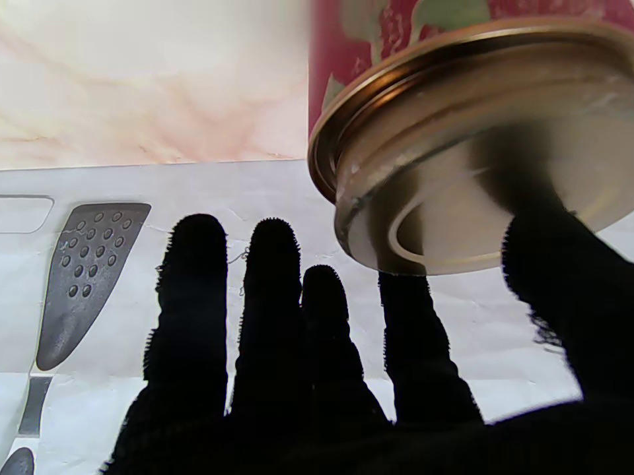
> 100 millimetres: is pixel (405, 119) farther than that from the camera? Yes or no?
No.
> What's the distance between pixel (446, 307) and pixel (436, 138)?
~283 millimetres.
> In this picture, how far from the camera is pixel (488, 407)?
~281 millimetres.
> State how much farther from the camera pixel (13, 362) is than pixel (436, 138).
~246 millimetres.
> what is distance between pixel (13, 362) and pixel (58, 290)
~68 millimetres.
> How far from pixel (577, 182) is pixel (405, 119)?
~48 millimetres.
